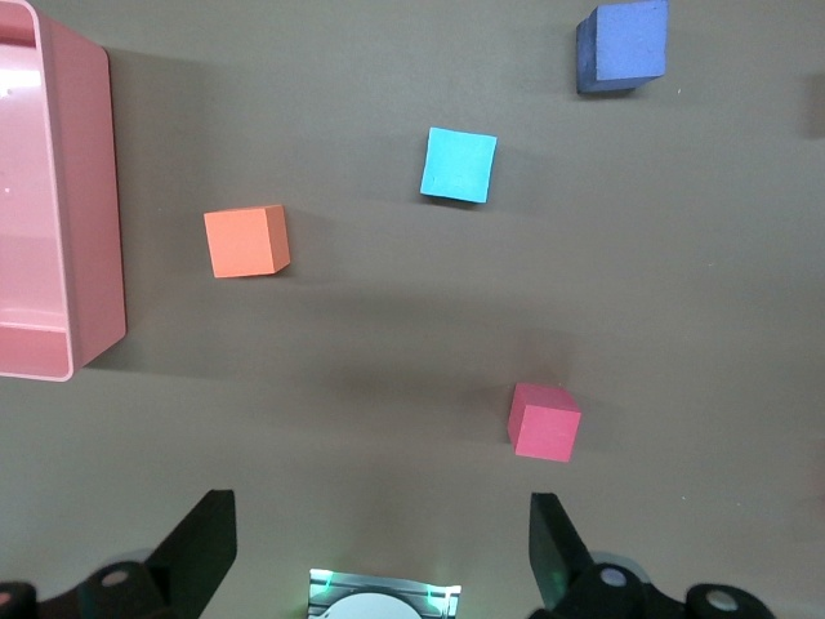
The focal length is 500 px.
Reaching the blue block at x=623, y=38 means the fingers travel 18.5 centimetres right, 27.3 centimetres up and 28.1 centimetres forward.
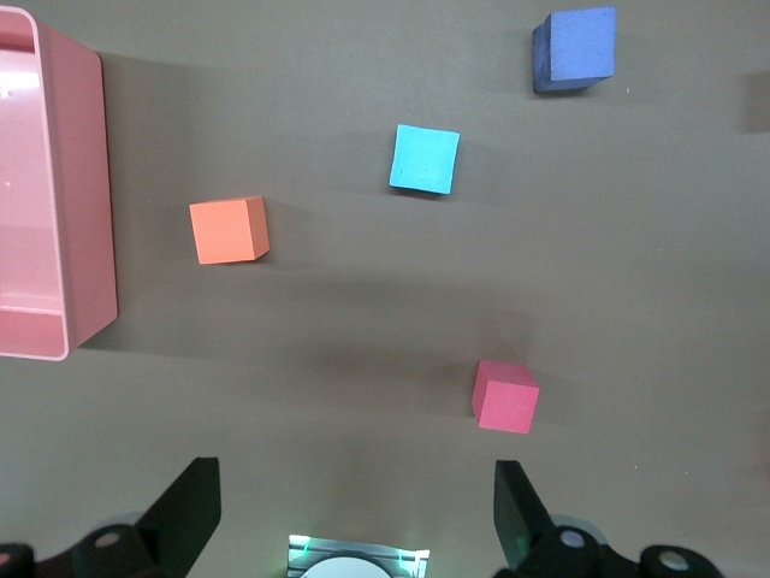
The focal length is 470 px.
Reaching the blue block at x=573, y=45 means the fingers travel 18.0 centimetres right, 26.8 centimetres up and 28.7 centimetres forward.
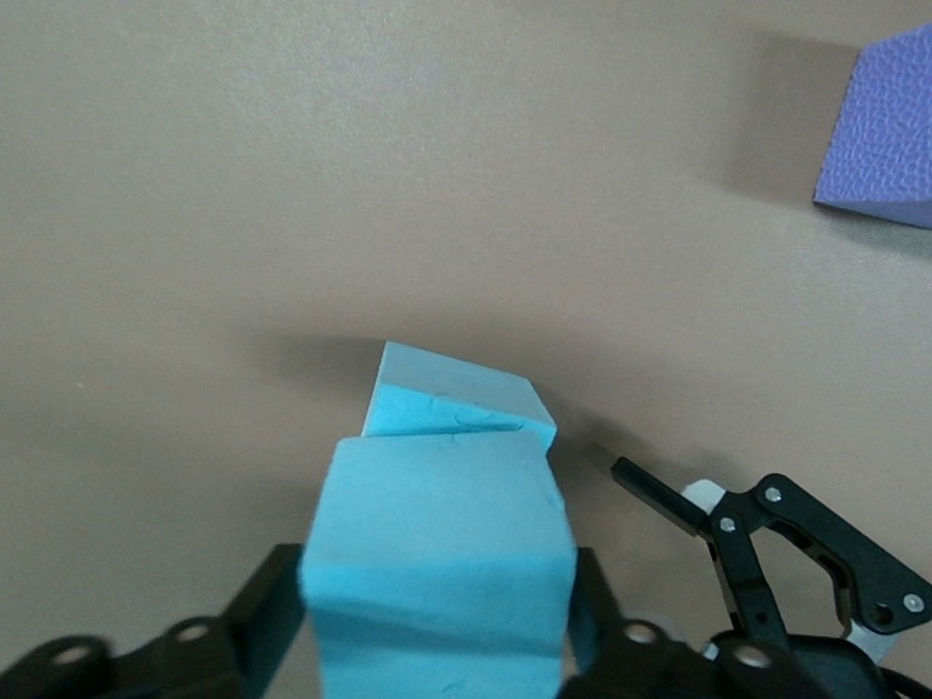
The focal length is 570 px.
Reaching the blue block at x=878, y=159 means the fingers travel 15.8 centimetres right, 13.0 centimetres up and 5.0 centimetres forward.
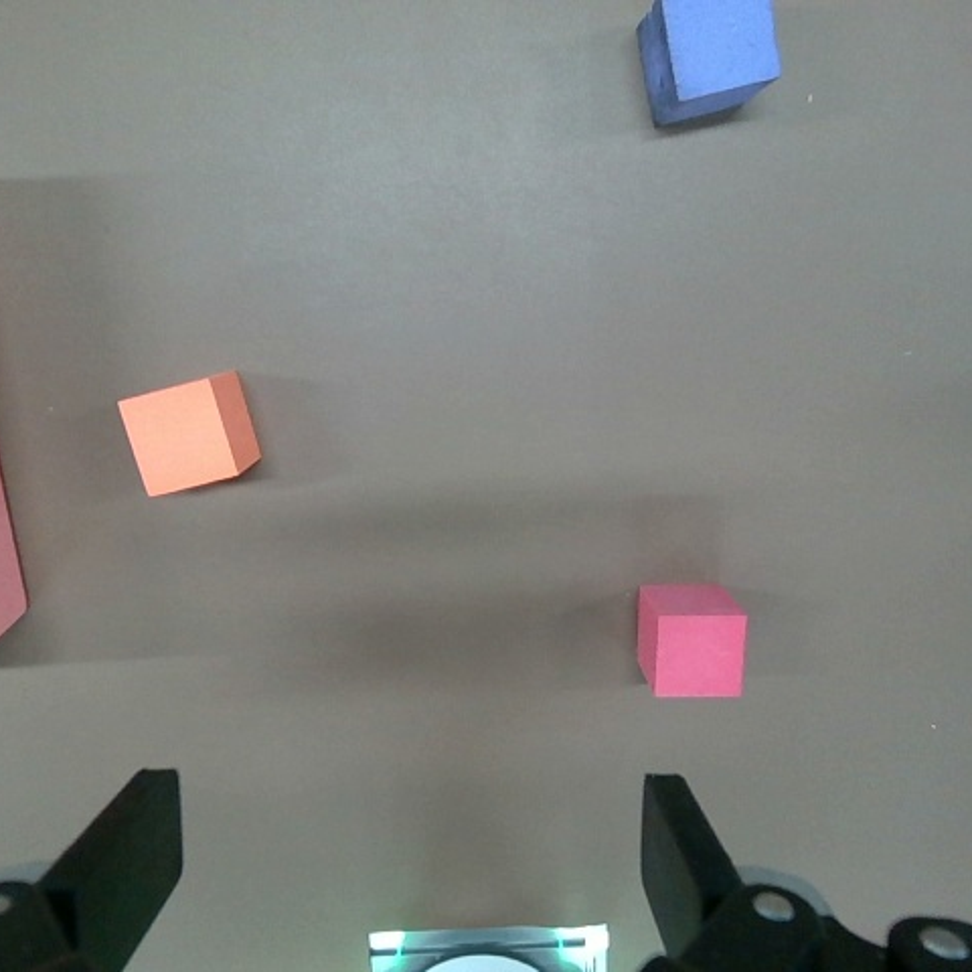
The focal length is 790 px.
Reaching the block at x=189, y=430 means the fingers travel 15.8 centimetres left, 7.4 centimetres up and 32.2 centimetres forward.
